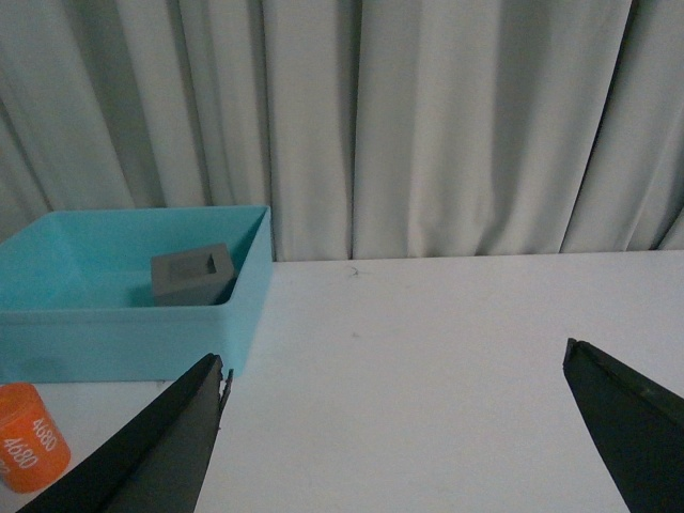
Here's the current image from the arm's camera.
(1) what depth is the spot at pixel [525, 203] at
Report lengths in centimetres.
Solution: Around 60.2 cm.
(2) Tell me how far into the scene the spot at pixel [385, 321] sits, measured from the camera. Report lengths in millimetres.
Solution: It's about 529 mm away.
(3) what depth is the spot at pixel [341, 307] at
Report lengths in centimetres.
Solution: The spot at pixel [341, 307] sits about 55.7 cm away.
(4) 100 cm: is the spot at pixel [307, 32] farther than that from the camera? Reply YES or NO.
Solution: NO
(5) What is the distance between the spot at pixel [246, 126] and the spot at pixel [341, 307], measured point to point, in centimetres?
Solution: Around 25.8 cm, point to point.
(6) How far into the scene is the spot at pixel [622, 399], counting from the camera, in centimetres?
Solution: Its depth is about 8.1 cm.
